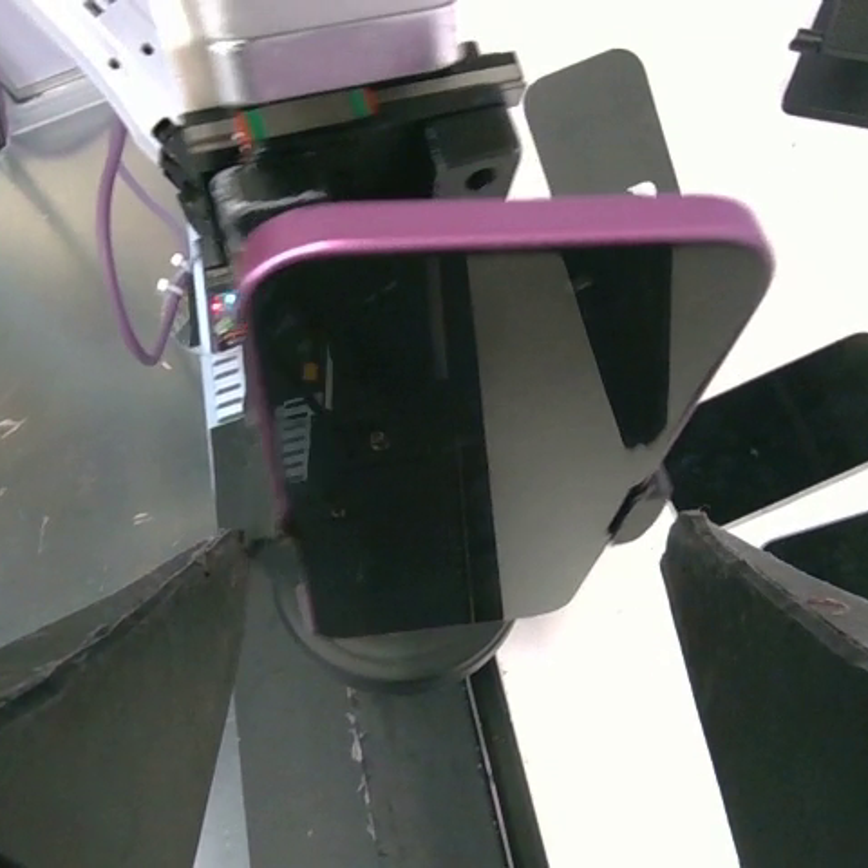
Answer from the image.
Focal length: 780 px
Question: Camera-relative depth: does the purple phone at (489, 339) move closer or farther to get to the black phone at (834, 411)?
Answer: farther

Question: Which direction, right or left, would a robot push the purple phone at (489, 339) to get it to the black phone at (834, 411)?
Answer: right

